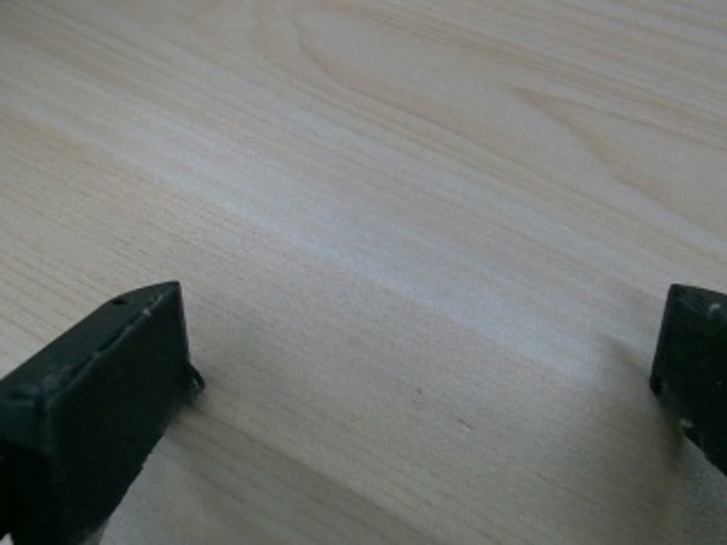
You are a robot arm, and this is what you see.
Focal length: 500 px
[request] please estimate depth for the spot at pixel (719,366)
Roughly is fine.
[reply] About 0.07 metres.
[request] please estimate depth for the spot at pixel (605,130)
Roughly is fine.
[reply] About 0.13 metres.
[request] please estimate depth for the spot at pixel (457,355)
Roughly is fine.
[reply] About 0.10 metres.
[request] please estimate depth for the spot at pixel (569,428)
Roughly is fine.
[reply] About 0.10 metres.
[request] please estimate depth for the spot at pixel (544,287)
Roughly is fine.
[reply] About 0.11 metres.
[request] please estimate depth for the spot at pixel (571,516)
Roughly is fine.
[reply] About 0.09 metres.
